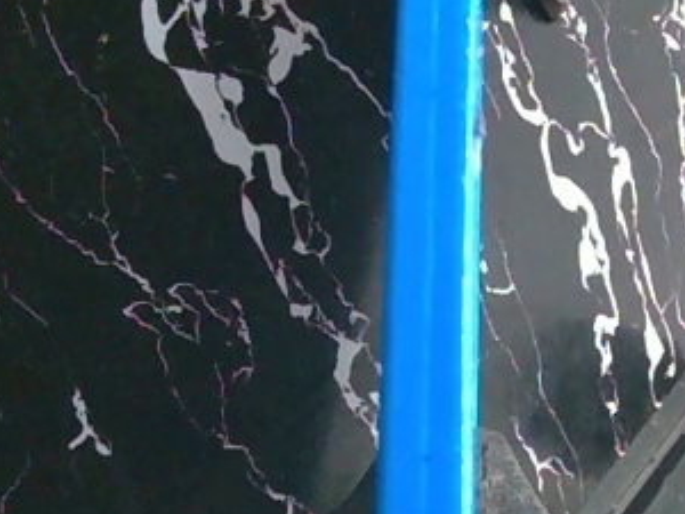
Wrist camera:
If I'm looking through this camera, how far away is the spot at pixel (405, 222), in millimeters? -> 63 mm
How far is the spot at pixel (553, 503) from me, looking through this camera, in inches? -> 13.5 in
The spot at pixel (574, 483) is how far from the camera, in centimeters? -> 34.7 cm
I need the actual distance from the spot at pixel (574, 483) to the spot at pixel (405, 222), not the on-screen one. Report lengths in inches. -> 12.1 in
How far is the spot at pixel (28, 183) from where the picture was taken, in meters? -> 0.216 m
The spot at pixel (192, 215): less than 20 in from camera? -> Yes
